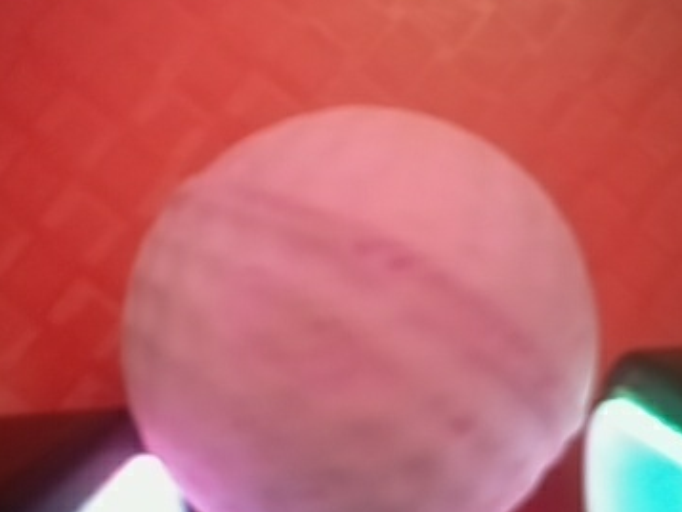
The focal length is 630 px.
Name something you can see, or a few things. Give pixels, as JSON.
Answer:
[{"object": "small pink dimpled ball", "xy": [358, 331]}]

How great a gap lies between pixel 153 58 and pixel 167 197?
0.055 ft

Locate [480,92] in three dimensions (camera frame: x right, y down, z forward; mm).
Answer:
(17, -20, 77)

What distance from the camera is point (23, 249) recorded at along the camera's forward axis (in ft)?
0.25

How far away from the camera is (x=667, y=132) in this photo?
3.04 inches

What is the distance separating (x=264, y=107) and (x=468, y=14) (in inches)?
1.10

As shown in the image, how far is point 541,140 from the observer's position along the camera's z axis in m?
0.08

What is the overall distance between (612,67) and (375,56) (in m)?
0.03

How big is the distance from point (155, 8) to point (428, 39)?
3.3 cm

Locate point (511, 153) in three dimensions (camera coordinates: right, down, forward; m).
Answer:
(0.021, -0.013, 0.077)

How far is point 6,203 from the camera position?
0.08 metres

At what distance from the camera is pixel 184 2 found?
0.07m

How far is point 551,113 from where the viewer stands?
0.252 feet

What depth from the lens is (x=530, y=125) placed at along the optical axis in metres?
0.08

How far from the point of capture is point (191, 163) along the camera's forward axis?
3.00 inches
